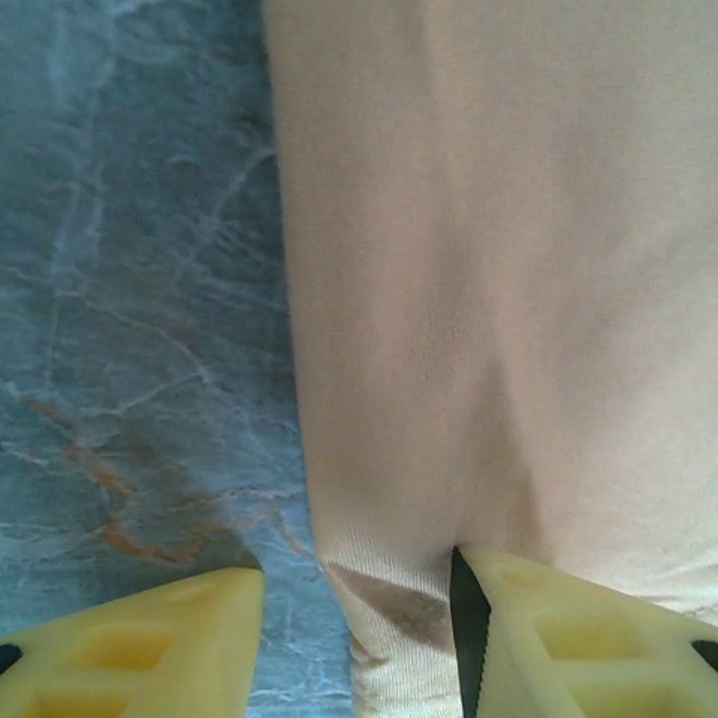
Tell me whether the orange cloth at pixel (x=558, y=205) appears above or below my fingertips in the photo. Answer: above
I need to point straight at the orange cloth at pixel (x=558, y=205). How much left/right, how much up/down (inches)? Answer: right by 0.9, then up by 2.3
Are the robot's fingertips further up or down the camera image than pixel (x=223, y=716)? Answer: up
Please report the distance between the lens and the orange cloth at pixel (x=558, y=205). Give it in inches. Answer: 2.5
